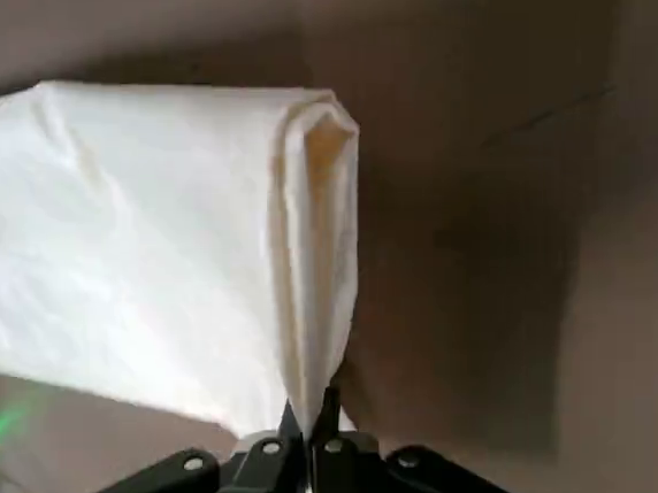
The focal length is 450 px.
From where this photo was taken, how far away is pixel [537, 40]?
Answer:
130 millimetres
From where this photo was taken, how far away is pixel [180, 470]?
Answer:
101 millimetres
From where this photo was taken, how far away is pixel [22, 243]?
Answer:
285 millimetres
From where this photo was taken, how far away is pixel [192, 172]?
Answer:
192 millimetres
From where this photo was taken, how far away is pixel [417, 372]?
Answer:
225 millimetres
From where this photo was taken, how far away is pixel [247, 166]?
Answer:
176 millimetres
